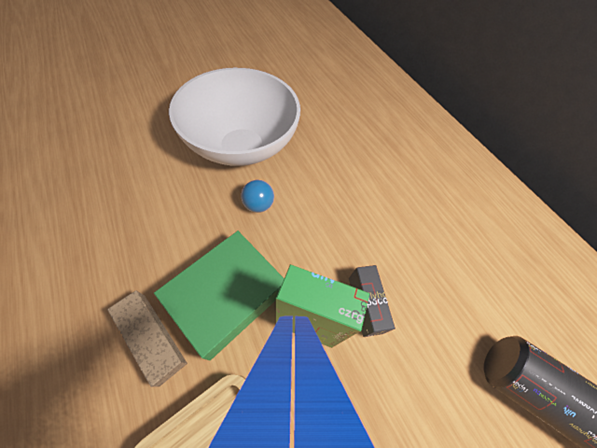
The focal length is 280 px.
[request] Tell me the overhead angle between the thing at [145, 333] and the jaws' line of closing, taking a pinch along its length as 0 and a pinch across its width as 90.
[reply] 48 degrees
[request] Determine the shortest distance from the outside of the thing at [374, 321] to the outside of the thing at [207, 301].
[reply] 7.2cm
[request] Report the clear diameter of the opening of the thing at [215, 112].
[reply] 15.2cm
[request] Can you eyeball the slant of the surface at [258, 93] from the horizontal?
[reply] 59 degrees
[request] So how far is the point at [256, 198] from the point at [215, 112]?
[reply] 17.1cm
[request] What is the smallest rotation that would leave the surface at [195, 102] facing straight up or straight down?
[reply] 63 degrees
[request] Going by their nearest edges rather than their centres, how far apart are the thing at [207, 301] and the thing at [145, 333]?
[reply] 1.3cm
